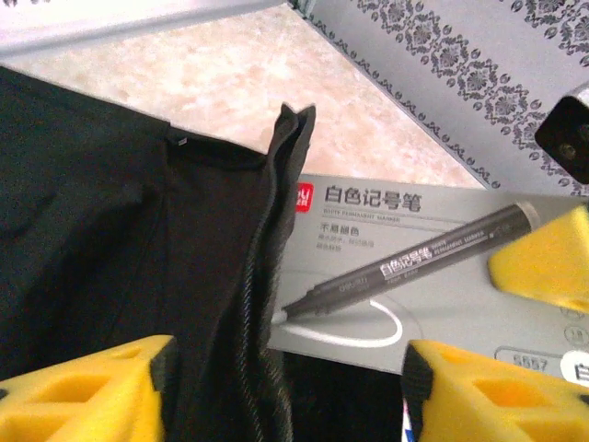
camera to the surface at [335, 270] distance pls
16.1 cm from the camera.
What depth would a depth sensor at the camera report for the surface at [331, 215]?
It's roughly 17.0 cm from the lens.
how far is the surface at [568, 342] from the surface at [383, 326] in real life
Somewhere around 6.7 cm.
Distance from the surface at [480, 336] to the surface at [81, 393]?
About 13.6 cm apart.
